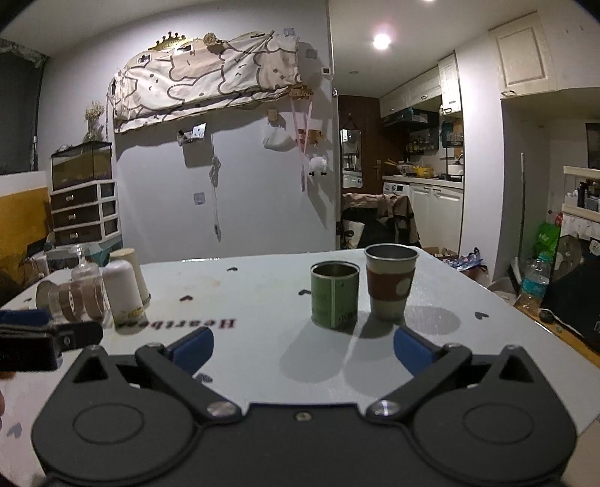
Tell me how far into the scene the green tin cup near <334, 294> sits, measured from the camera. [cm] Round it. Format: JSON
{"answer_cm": 38}
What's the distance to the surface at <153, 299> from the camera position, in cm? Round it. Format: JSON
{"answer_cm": 50}
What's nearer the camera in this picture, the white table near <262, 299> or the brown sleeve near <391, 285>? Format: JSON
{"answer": "brown sleeve"}
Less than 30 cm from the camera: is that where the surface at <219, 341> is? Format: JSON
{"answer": false}
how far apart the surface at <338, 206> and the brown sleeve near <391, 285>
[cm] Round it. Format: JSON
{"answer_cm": 102}
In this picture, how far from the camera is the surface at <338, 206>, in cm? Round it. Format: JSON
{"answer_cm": 136}
